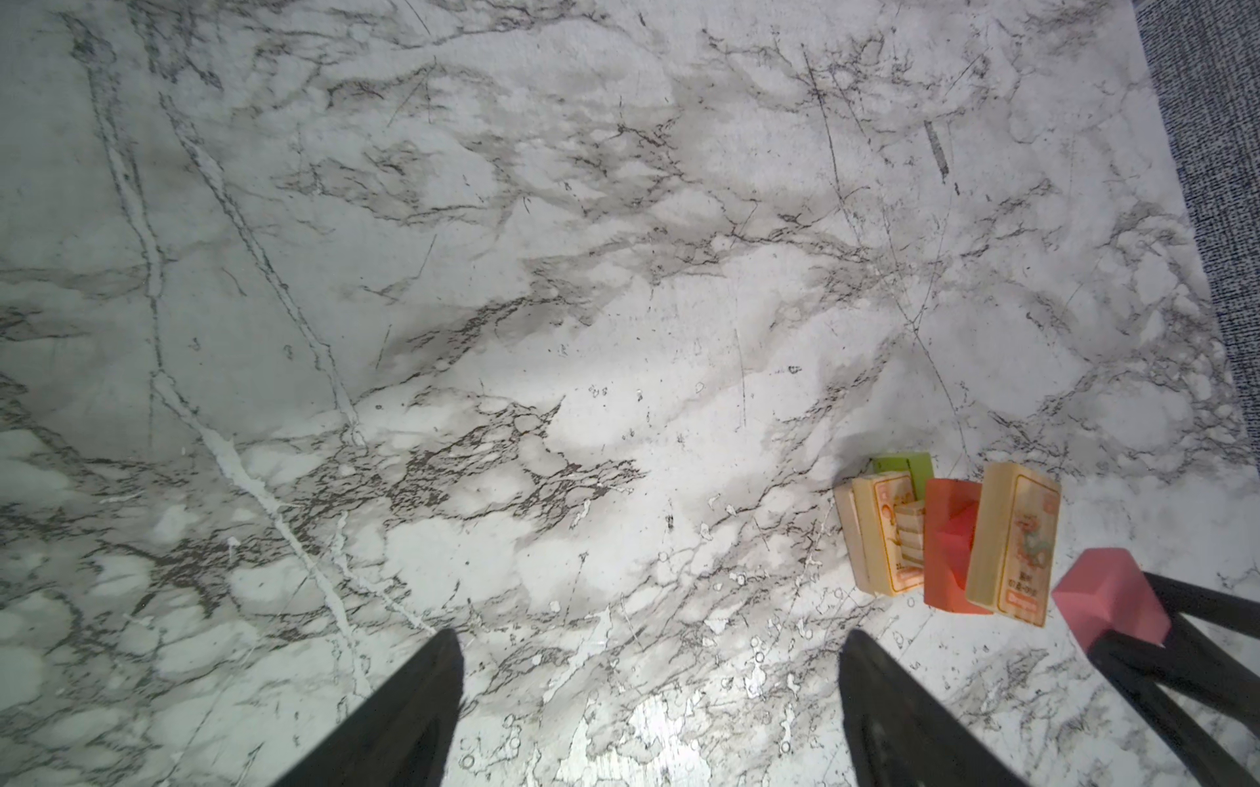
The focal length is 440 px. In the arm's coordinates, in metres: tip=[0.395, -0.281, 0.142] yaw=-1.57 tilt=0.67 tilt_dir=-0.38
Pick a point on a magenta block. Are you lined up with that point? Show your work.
Magenta block: pixel (1104, 597)
Going straight down, the gripper lands at: (567, 553)
Error right in the image ~ 0.174 m
Error up in the image ~ -0.005 m
Image right, in the arm's axes = (cos(yaw), sin(yaw)) = (cos(-1.57), sin(-1.57)) = (0.001, -1.000)
Image up, in the arm's axes = (-sin(yaw), cos(yaw)) = (1.000, 0.001)
Move = error right * image right + error up * image up = 0.174 * (0.001, -1.000) + (-0.005) * (1.000, 0.001) = (-0.005, -0.174) m
Goal = tip + move = (0.395, -0.281) + (-0.005, -0.174) = (0.390, -0.455) m
Distance to move = sqrt((-0.005)**2 + (-0.174)**2) = 0.174 m
Lined up (within 0.02 m)? 0.174 >= 0.02, so no
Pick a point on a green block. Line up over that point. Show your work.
Green block: pixel (890, 463)
Going straight down, the gripper lands at: (567, 553)
Error right in the image ~ 0.189 m
Error up in the image ~ 0.042 m
Image right, in the arm's axes = (cos(yaw), sin(yaw)) = (cos(-1.57), sin(-1.57)) = (0.001, -1.000)
Image up, in the arm's axes = (-sin(yaw), cos(yaw)) = (1.000, 0.001)
Move = error right * image right + error up * image up = 0.189 * (0.001, -1.000) + 0.042 * (1.000, 0.001) = (0.042, -0.189) m
Goal = tip + move = (0.395, -0.281) + (0.042, -0.189) = (0.437, -0.470) m
Distance to move = sqrt(0.042**2 + (-0.189)**2) = 0.194 m
Lined up before moving (within 0.02 m)? 0.194 >= 0.02, so no
